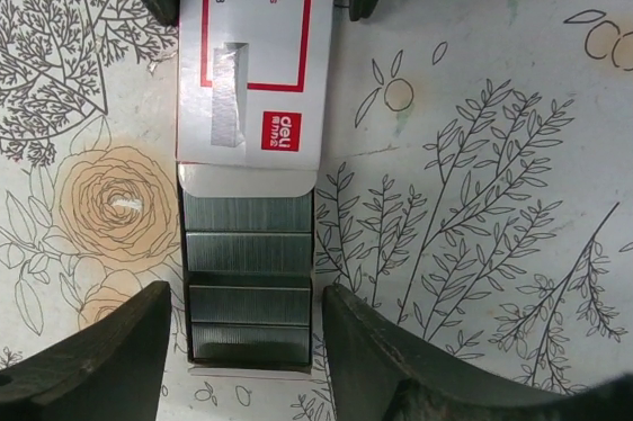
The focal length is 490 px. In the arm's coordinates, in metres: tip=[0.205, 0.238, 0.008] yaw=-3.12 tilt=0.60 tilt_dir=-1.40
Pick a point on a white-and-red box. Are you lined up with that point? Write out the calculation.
White-and-red box: at (256, 16)
Where the gripper would land if lowered straight down: (246, 294)
Error right in the image: about 0.004 m
Error up in the image: about 0.078 m
Image right, in the arm's axes = (cos(yaw), sin(yaw)) = (cos(-3.12), sin(-3.12)) = (-1.000, -0.022)
Image up, in the arm's axes = (-sin(yaw), cos(yaw)) = (0.022, -1.000)
Move = error right * image right + error up * image up = 0.004 * (-1.000, -0.022) + 0.078 * (0.022, -1.000) = (-0.002, -0.078) m
Target = tip + move = (0.205, 0.238) + (-0.002, -0.078) = (0.203, 0.160) m
Length of the move = sqrt((-0.002)^2 + (-0.078)^2) = 0.078 m
Lined up (within 0.02 m)? 0.078 >= 0.02, so no
